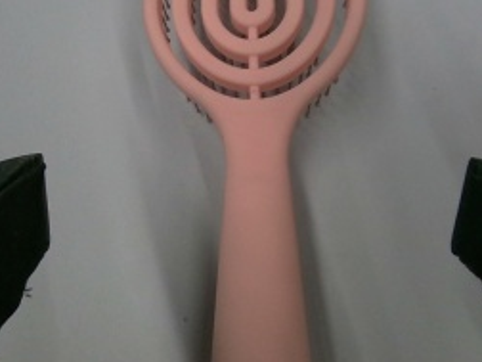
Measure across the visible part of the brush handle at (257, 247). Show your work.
Actual size ≈ 2.3 cm
Endpoints: (220, 247), (297, 247)
Size in pixels = 297 − 220 = 77 px
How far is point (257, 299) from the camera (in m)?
0.113
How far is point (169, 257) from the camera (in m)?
0.147
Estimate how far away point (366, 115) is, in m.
0.160
